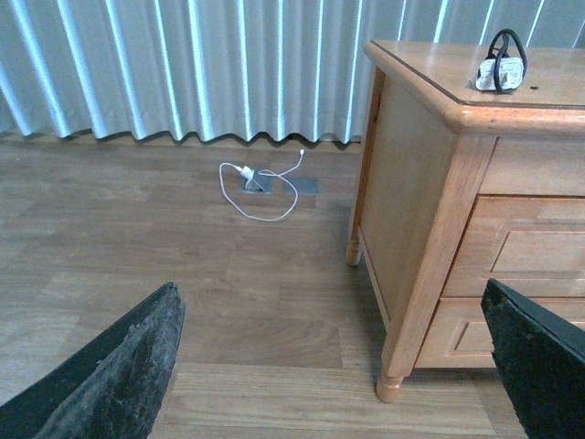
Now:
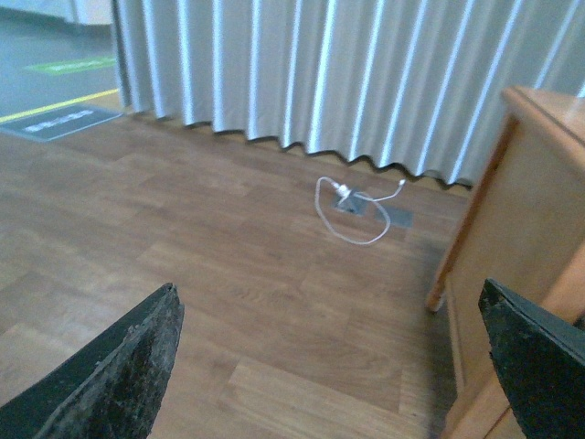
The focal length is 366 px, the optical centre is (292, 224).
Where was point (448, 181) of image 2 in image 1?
[344, 141]
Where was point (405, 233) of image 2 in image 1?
[315, 200]
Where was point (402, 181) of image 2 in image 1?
[302, 150]
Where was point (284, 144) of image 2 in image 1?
[178, 137]
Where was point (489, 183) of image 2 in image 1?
[373, 135]
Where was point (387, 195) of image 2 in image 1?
[290, 167]
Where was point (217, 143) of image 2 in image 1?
[102, 150]
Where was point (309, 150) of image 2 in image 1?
[205, 138]
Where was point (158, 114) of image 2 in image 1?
[24, 132]
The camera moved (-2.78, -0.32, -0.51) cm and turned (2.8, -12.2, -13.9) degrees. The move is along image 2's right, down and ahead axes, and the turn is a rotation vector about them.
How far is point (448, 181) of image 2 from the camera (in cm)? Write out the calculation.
Same point in image 1: (344, 141)
Lens distortion: small
Without the rotation = (344, 141) rotated by (-2.8, 12.2, 13.9) degrees = (443, 180)
Disparity in x = 443 - 448 = -5 px, too small to triangulate
Estimated depth ≈ 166.3 cm
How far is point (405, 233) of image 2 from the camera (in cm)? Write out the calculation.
Same point in image 1: (315, 200)
Lens distortion: small
Without the rotation = (315, 200) rotated by (-2.8, 12.2, 13.9) degrees = (398, 233)
Disparity in x = 398 - 405 = -7 px, too small to triangulate
Estimated depth ≈ 126.4 cm
